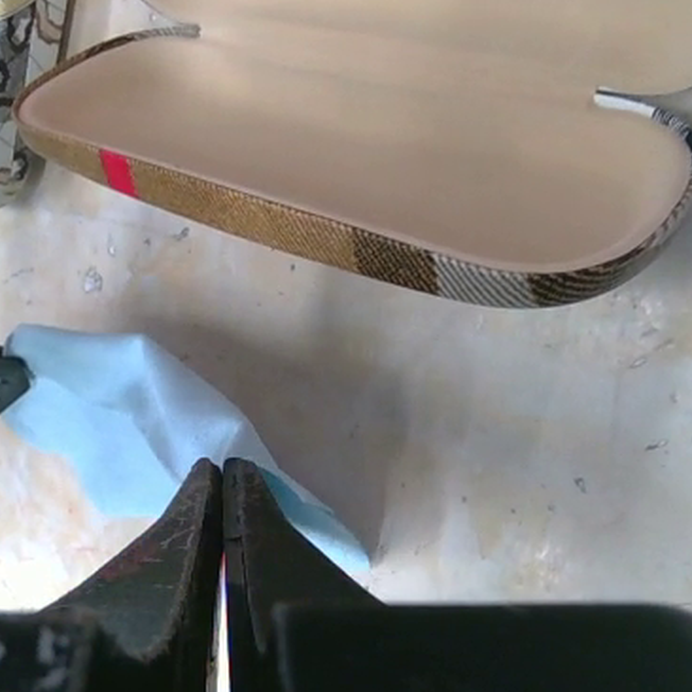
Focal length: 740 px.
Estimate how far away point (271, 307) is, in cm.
20.8
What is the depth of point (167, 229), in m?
0.23
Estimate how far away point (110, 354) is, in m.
0.21
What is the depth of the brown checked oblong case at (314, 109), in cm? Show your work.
Actual size ~ 15.0 cm
Edge pixels: (16, 109), (664, 109)
Size in pixels = 664 - 16 = 648 px
Distance = focal length * actual size / size in pixels = 740 * 15.0 / 648 = 17.1 cm
